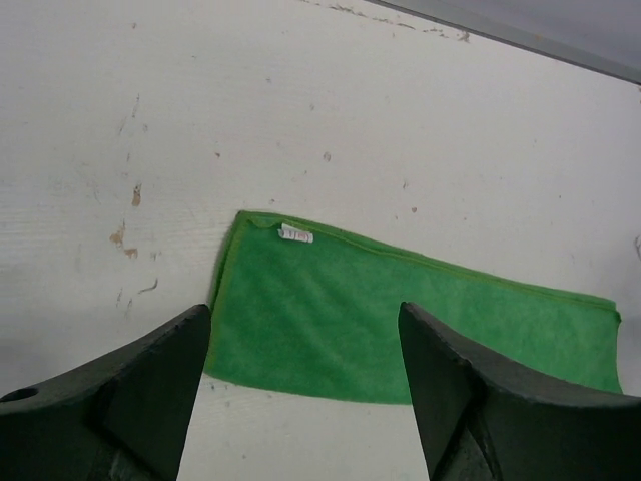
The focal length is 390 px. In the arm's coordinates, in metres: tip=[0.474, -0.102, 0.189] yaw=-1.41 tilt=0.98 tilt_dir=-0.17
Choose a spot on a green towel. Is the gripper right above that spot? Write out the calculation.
Green towel: at (305, 311)
Going straight down, the gripper lands at: (216, 288)
Error right in the picture ≈ 0.077 m
Error up in the picture ≈ -0.021 m
Picture right, in the arm's axes = (cos(yaw), sin(yaw)) = (cos(-1.41), sin(-1.41)) = (0.160, -0.987)
Picture up, in the arm's axes = (-sin(yaw), cos(yaw)) = (0.987, 0.160)
Move = error right × picture right + error up × picture up = 0.077 × (0.160, -0.987) + (-0.021) × (0.987, 0.160) = (-0.008, -0.079) m
Target = tip + move = (0.474, -0.102) + (-0.008, -0.079) = (0.466, -0.181) m
Length of the move = √((-0.008)² + (-0.079)²) = 0.079 m
Lined up (within 0.02 m)? 0.079 ≥ 0.02, so no
